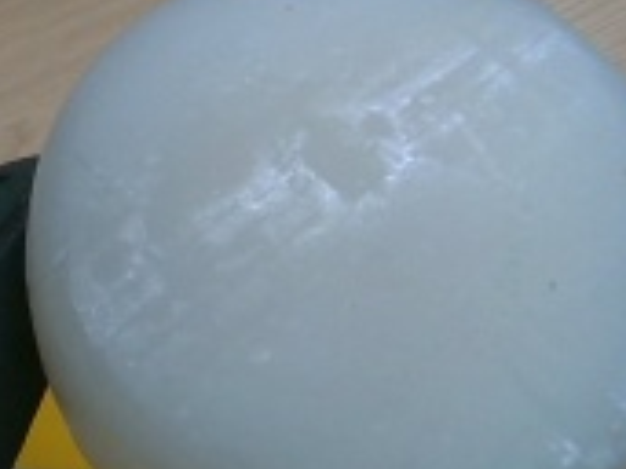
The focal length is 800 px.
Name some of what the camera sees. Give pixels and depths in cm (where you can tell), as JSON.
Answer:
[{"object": "yellow bowl", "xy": [56, 448]}, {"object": "white ball", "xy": [364, 291], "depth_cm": 6.8}]

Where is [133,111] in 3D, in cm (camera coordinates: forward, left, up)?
(7.2, 1.7, 1.1)

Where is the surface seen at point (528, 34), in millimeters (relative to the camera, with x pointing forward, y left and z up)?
(77, -21, 19)

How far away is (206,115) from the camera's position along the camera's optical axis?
71 millimetres

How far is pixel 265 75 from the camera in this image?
72mm

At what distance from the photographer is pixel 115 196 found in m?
0.070

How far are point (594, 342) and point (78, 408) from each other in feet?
0.146

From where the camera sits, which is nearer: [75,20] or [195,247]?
[195,247]

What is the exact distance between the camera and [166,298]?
6.8 cm

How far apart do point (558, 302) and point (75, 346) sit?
0.042 m

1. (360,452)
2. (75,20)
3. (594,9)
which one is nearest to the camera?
(360,452)

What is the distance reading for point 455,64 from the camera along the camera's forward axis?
74 mm

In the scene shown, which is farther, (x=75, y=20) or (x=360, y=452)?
(x=75, y=20)

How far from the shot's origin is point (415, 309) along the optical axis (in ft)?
0.224

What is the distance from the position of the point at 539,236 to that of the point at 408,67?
1.9 centimetres

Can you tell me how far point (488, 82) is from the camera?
7.4 cm

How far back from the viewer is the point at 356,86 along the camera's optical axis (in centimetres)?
7.2
